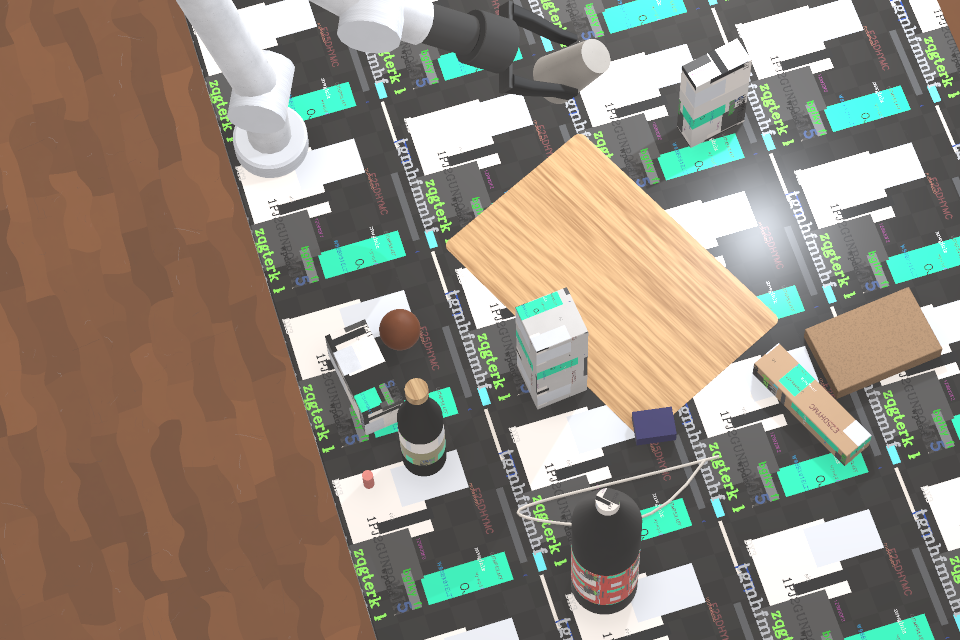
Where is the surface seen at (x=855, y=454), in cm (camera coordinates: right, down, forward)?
(50.2, 18.0, 376.1)

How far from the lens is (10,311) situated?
15.522ft

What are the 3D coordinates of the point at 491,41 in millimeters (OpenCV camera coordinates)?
(15, -352, 3558)

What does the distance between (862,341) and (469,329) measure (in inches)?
21.07

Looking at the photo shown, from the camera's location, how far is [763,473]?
376.6 centimetres

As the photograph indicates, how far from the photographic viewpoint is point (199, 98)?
16.042 ft

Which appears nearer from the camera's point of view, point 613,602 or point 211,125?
point 613,602

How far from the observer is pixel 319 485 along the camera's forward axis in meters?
4.588

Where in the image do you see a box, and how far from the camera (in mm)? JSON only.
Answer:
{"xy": [713, 93], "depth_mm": 3854}

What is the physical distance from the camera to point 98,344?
4.702 meters

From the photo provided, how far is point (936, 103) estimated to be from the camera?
399.0 cm

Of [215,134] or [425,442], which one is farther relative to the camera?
[215,134]

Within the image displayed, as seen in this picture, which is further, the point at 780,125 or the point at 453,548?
the point at 780,125

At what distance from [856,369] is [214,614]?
1238 millimetres

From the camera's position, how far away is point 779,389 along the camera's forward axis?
3.778 metres

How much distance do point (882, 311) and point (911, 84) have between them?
37.3cm

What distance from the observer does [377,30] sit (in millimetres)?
3466

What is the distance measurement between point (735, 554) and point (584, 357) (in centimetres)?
32.8
